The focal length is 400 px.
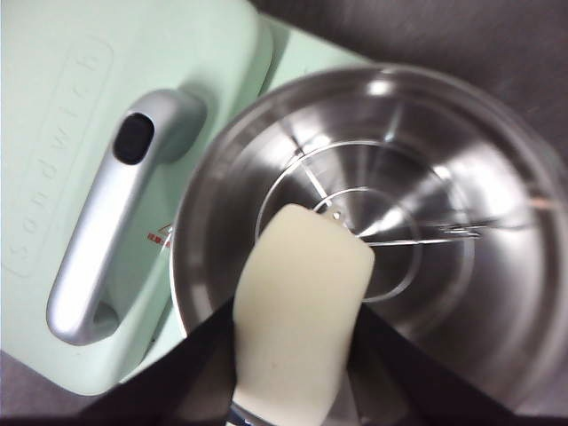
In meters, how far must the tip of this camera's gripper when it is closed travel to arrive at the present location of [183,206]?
0.065

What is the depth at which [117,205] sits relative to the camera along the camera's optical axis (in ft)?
0.607

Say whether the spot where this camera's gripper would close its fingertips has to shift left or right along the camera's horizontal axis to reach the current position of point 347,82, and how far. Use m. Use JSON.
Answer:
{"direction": "right", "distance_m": 0.022}

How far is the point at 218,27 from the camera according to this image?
8.05 inches

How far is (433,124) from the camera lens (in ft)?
0.580

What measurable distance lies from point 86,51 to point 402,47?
200mm

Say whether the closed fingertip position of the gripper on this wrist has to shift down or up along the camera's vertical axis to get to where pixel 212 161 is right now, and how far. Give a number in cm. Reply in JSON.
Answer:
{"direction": "up", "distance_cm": 5.0}

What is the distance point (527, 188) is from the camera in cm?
15.7

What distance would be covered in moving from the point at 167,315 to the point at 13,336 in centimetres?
9.1

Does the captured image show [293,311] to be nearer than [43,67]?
Yes

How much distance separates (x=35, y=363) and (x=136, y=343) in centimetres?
6.3

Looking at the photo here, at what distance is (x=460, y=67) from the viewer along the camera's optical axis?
0.900 ft

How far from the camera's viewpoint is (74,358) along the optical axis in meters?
0.239

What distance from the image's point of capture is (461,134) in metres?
0.172

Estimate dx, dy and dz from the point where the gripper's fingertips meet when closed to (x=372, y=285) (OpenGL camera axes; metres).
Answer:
(0.043, -0.010, -0.094)

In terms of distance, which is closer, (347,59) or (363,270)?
(363,270)

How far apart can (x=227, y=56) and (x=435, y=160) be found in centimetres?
11.6

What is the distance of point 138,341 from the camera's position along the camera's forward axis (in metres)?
0.247

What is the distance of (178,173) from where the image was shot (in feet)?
0.704

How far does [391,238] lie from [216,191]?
0.097 m

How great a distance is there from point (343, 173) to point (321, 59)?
77mm

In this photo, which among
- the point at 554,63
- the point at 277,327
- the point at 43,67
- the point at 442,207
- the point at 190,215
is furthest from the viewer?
the point at 554,63

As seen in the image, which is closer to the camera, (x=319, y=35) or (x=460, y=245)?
(x=460, y=245)

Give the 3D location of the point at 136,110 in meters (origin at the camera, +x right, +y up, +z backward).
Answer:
(-0.069, 0.045, -0.180)

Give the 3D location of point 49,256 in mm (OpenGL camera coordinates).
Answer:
(-139, -25, -232)

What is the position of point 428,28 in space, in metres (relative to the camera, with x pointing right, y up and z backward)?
(0.094, 0.126, -0.277)

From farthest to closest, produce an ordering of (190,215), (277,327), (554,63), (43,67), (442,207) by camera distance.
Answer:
(554,63)
(43,67)
(442,207)
(190,215)
(277,327)
